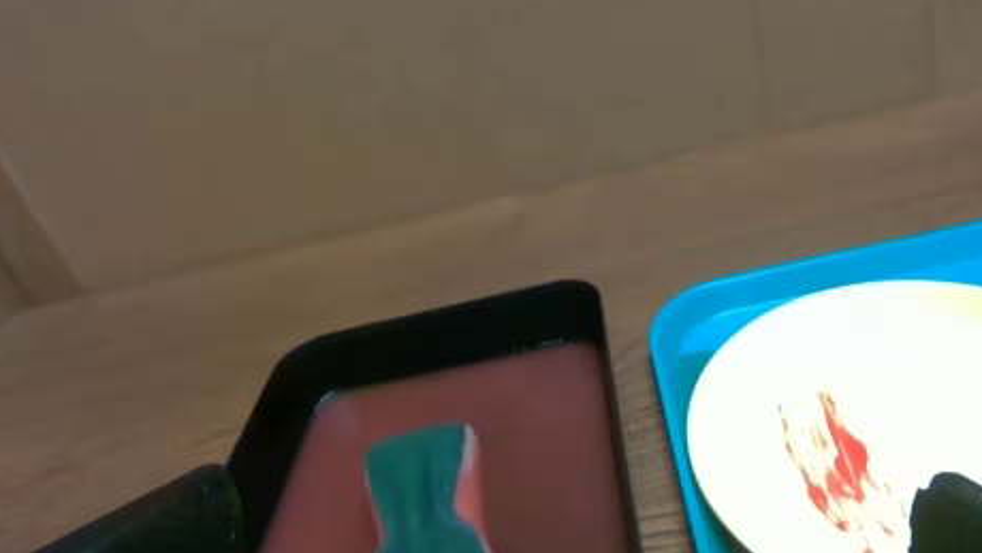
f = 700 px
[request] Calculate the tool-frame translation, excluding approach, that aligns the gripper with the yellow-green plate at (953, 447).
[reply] Right 15.5 cm / down 12.3 cm.
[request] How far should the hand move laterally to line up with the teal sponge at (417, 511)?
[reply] Left 6.8 cm.
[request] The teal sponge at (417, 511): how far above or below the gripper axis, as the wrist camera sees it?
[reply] Down 15.2 cm.
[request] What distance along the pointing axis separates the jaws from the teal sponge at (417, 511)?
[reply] 14.4 cm.
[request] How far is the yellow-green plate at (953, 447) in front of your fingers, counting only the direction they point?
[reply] 15.1 cm.
